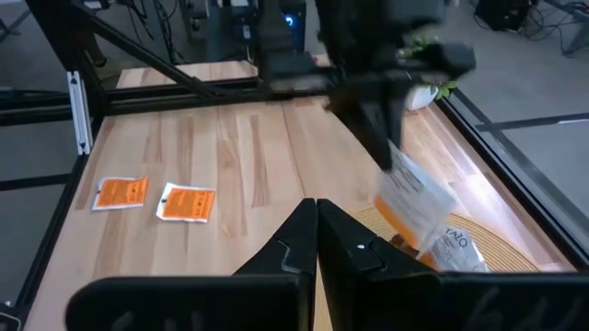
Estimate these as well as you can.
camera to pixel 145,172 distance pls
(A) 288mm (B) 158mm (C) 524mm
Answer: C
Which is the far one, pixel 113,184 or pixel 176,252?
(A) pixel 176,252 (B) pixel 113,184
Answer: B
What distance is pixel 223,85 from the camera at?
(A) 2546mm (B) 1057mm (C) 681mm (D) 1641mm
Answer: C
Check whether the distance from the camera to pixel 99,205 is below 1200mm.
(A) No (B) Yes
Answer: B
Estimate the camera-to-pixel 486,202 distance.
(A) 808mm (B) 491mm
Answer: B
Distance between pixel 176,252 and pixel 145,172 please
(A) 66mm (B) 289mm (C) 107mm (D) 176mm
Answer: D
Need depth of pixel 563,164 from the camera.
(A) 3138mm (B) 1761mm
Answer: B
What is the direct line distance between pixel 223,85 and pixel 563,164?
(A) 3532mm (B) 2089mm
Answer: B
